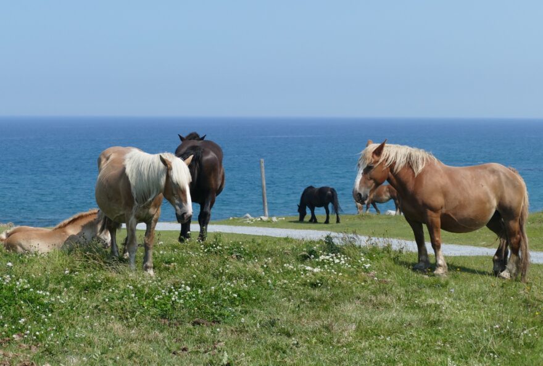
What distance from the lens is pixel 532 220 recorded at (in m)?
22.8

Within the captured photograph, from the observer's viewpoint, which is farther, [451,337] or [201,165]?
[201,165]

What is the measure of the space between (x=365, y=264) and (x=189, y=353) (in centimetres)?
505

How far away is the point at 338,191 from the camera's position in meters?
65.7

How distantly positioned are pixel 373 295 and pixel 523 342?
9.12 feet

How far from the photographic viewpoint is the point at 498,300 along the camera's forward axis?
1030 centimetres

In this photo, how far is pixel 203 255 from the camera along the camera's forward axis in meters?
12.7

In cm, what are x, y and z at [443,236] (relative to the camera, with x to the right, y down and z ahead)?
(536, 167, 2020)

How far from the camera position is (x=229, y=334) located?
860 cm

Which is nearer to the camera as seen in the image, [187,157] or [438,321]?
[438,321]

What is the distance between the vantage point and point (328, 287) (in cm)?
1079

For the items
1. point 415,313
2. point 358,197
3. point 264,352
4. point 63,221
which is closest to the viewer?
point 264,352

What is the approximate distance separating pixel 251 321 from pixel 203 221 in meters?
6.53

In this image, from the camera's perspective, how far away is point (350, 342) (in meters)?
8.23

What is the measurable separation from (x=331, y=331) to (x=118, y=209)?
5.12 meters

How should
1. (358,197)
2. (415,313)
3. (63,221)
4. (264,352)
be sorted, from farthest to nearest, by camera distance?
(63,221)
(358,197)
(415,313)
(264,352)

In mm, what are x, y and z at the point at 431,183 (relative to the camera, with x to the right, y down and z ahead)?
(2925, 0, 11883)

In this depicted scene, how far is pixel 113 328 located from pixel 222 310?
1.58m

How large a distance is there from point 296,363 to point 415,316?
98.6 inches

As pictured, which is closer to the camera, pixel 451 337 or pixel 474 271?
pixel 451 337

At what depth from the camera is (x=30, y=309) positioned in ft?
29.5

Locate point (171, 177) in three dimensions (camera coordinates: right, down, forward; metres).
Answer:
(-1.67, -0.09, 10.83)

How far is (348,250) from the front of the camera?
12.8m
